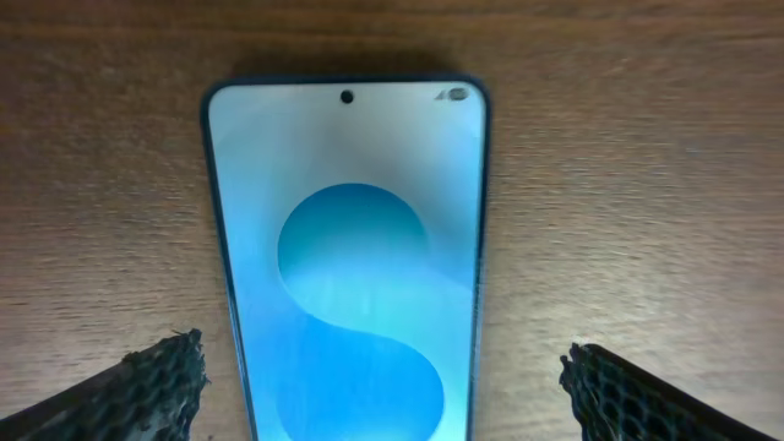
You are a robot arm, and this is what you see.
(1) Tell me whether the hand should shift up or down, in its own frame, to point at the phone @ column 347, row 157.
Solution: Up
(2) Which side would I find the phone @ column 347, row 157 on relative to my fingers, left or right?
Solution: Left
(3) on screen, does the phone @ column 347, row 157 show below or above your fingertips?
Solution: Above
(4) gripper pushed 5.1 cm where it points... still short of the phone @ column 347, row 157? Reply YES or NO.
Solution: NO
